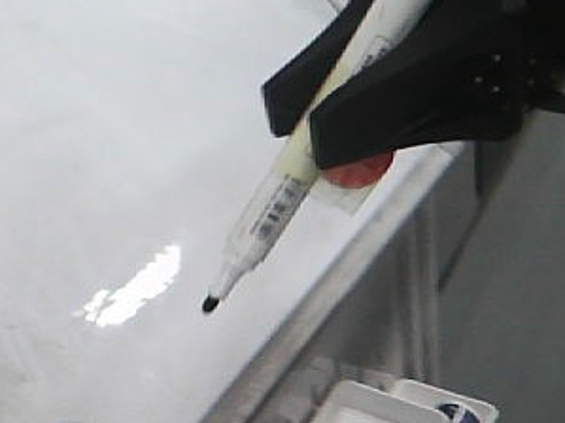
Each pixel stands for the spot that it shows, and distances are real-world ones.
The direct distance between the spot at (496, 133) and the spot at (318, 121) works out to 6 centimeters.
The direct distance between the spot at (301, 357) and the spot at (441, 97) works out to 24 centimeters.
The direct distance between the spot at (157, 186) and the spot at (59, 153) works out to 6 centimeters.
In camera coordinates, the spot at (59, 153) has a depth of 46 centimeters.
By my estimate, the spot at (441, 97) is 30 centimeters from the camera.
